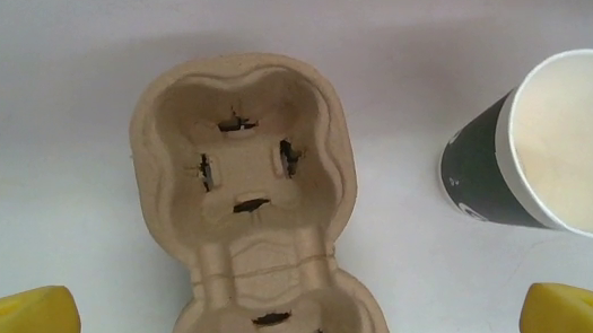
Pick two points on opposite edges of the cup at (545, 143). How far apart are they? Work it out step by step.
Real size ≈ 7.6 cm
Opposite edges: (545, 60), (545, 227)
Size in pixels = 227 - 60 = 167 px
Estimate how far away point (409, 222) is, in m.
0.29
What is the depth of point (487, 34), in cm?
32.8
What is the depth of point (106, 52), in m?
0.30
